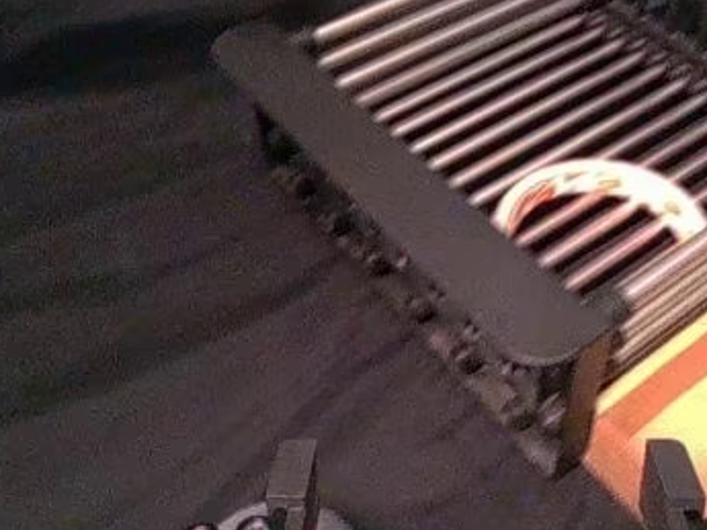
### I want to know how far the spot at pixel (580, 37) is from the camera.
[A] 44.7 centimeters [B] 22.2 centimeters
[A]

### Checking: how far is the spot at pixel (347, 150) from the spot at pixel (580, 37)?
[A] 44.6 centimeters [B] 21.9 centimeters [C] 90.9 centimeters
[B]

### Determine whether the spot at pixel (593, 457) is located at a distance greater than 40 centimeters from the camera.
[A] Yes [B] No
[B]

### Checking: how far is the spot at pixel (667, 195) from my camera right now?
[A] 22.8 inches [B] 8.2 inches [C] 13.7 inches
[C]

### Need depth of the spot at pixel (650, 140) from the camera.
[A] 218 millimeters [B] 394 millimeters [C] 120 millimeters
[B]

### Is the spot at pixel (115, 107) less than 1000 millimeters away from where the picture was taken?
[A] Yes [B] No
[A]

